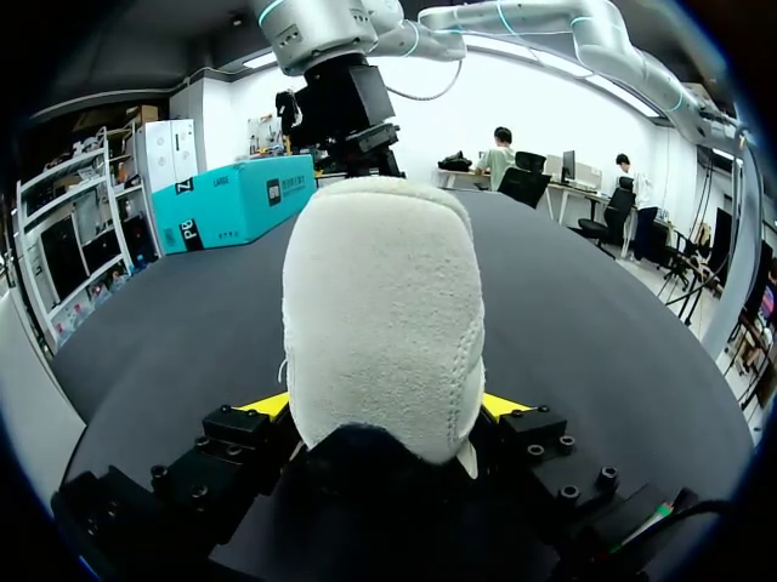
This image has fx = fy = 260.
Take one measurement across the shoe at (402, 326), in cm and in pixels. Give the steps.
Physical span ≈ 5.9 cm
Edge pixels: (284, 329), (484, 325)
Span in pixels = √((484 - 284)² + (329 - 325)²) = 200 px
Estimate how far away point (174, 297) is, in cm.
26.2
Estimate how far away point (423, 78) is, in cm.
220.4
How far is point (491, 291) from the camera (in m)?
0.250
